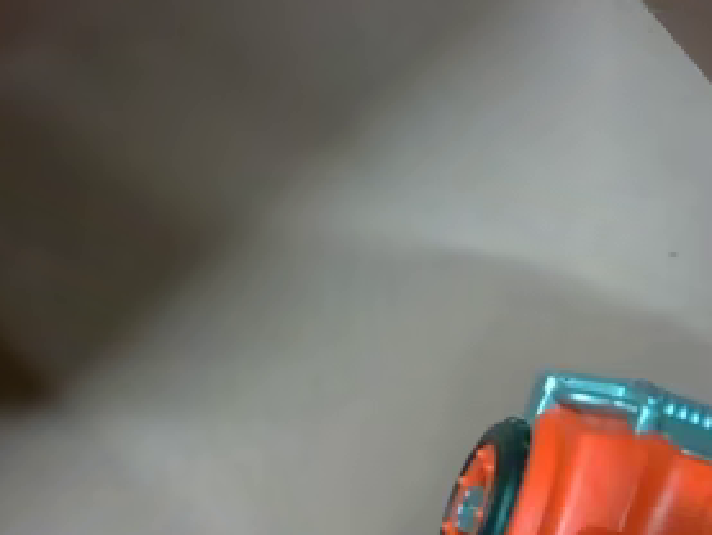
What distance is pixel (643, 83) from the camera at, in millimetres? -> 147
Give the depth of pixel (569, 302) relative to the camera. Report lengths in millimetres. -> 148
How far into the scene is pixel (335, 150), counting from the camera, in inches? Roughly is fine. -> 6
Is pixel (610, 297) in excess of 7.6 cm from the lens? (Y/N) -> Y.
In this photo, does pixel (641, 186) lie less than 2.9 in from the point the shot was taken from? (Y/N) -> N.
